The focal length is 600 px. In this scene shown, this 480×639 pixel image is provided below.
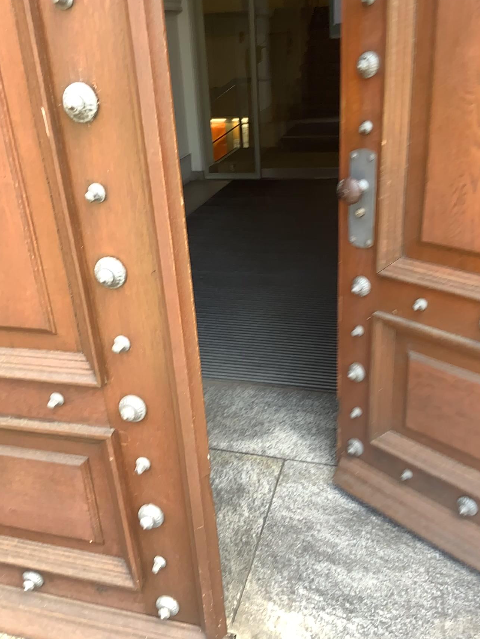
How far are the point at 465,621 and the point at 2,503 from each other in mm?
1262

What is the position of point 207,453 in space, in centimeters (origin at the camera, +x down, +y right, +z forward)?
(51, -12, 231)

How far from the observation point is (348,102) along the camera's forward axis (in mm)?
1578

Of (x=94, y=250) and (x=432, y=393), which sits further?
(x=432, y=393)

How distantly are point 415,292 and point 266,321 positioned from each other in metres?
1.78

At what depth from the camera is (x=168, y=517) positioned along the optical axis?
4.56 ft

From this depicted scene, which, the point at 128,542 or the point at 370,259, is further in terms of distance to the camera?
the point at 370,259

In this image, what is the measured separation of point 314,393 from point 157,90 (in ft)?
6.32

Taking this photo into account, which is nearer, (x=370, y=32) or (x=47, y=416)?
(x=47, y=416)

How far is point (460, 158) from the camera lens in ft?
4.65

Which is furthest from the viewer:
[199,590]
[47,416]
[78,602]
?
[78,602]

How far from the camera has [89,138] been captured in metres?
1.03

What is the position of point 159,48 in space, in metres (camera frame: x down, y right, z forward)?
(-0.41, -0.12, 0.91)

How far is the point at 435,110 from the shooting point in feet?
4.73

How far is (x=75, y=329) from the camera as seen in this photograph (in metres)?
1.24

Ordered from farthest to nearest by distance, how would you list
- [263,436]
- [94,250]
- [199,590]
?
[263,436], [199,590], [94,250]

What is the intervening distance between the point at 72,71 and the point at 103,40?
0.08 metres

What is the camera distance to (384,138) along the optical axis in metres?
1.54

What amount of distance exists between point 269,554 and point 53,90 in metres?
1.46

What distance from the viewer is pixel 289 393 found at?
267 centimetres

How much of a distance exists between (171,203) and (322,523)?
1.34 metres

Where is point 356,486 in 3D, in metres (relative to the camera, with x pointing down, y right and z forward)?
(0.56, 0.39, 2.02)

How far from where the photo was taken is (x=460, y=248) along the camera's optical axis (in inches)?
59.1
